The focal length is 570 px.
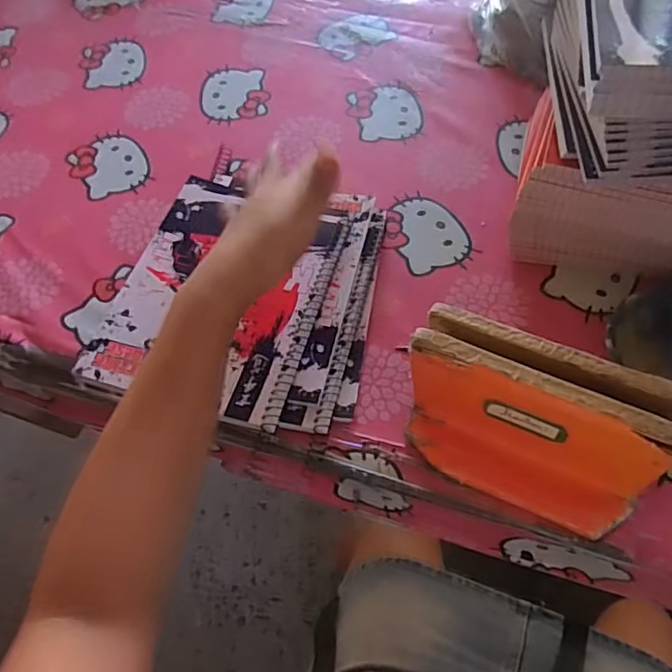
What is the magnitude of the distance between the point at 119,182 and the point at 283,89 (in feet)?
0.64

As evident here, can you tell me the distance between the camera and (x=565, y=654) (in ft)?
1.75

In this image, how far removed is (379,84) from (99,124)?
0.964 ft

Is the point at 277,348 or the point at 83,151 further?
the point at 83,151

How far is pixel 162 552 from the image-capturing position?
0.34 metres

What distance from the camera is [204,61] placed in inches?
25.25

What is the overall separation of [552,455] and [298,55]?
514mm

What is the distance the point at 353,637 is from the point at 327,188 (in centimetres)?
41.6

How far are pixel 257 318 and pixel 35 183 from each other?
0.30 m

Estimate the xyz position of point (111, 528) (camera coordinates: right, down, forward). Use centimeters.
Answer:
(-11.7, 10.2, 32.0)

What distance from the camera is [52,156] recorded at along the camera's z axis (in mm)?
598

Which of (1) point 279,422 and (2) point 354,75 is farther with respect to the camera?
(2) point 354,75

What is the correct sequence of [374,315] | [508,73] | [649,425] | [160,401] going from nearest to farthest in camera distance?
1. [649,425]
2. [160,401]
3. [374,315]
4. [508,73]

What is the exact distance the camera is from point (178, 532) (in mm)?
345

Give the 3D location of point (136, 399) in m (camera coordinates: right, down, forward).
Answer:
(-0.113, 0.037, 0.344)

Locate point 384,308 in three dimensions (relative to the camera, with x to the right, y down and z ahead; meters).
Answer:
(0.042, -0.022, 0.463)

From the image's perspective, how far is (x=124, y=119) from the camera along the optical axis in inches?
24.28

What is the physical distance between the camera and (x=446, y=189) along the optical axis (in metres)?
0.52

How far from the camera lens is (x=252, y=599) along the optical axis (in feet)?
3.91

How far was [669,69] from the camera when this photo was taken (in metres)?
0.28

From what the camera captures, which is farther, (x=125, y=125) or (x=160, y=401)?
(x=125, y=125)

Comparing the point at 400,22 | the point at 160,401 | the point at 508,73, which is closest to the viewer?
the point at 160,401

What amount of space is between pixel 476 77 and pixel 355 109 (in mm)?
133
